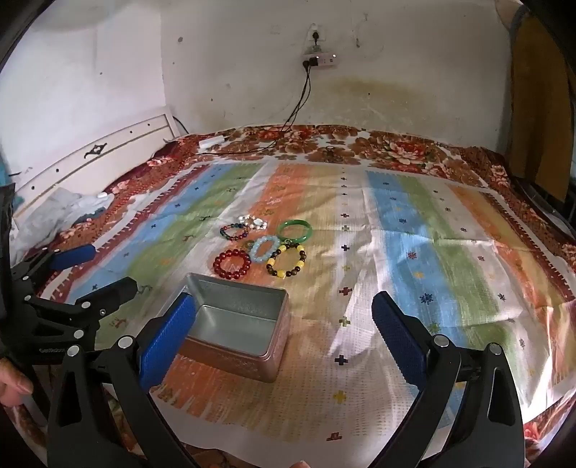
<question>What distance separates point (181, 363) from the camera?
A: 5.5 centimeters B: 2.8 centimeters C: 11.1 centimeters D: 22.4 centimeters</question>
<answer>D</answer>
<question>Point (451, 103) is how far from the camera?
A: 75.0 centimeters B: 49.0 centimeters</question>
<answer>A</answer>
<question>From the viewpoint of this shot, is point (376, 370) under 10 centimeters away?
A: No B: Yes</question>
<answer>A</answer>
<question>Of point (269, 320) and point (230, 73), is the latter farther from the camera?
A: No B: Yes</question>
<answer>B</answer>
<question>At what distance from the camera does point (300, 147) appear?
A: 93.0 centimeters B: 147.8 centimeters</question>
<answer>A</answer>
